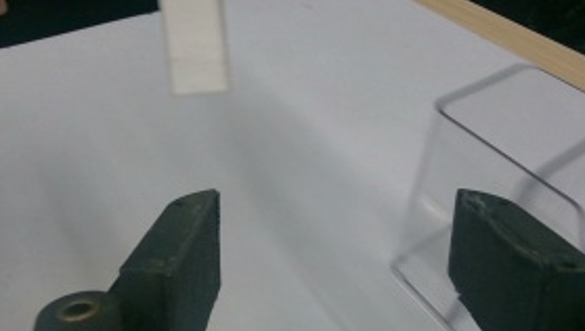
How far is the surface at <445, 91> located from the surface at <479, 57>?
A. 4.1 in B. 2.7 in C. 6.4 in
B

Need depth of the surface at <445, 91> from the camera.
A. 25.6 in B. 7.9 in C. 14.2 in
C

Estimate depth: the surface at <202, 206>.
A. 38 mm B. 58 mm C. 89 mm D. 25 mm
C

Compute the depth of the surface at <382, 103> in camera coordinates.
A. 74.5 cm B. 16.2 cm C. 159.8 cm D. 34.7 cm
D

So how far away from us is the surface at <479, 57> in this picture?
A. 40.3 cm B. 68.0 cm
A

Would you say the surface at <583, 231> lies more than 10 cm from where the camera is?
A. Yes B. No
A

